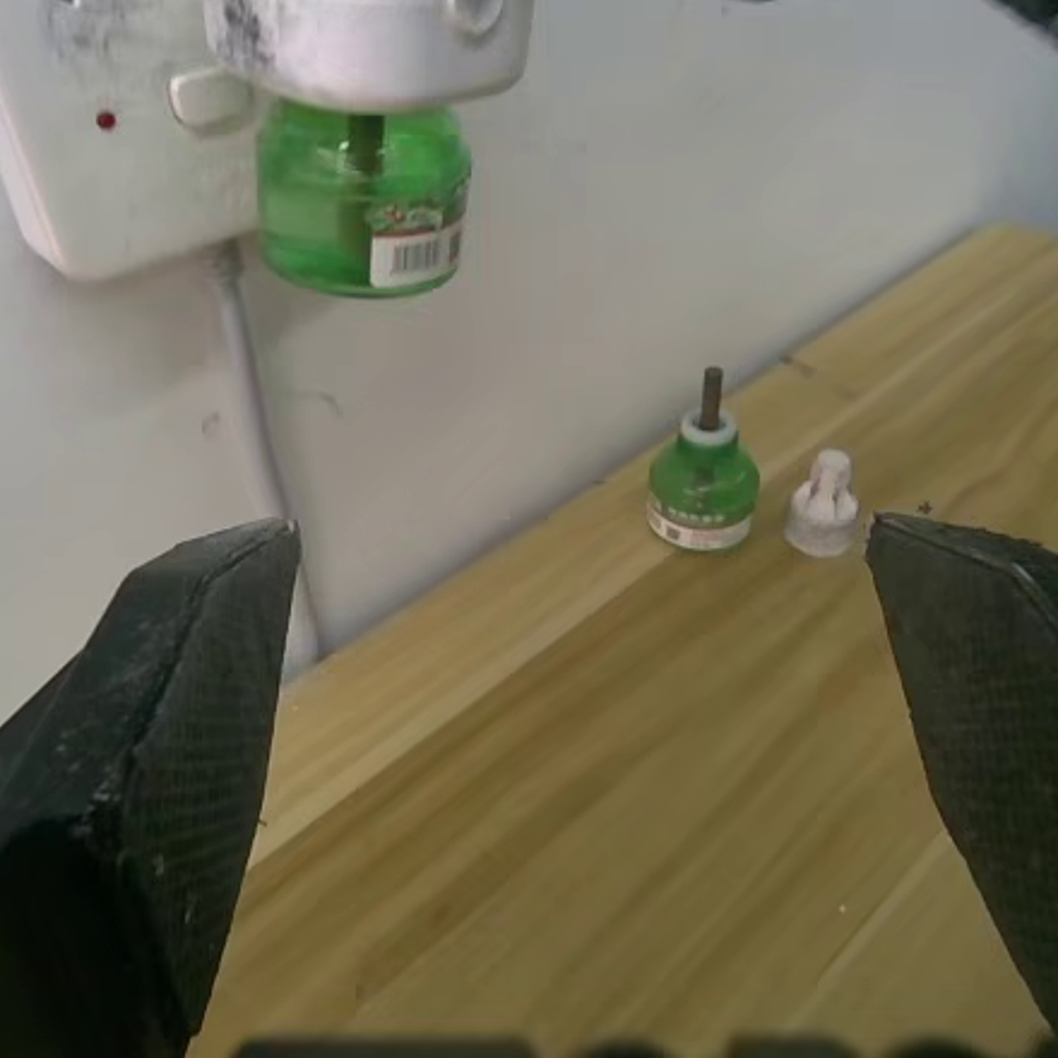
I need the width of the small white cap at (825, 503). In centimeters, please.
Just about 2.6 centimeters.
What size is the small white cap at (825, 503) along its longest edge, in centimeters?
Estimated 4.2 centimeters.
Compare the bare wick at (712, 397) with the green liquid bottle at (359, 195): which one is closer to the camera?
It's the green liquid bottle.
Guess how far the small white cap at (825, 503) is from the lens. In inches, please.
14.6 inches, roughly.
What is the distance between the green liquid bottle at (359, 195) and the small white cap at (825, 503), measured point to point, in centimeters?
About 25.2 centimeters apart.
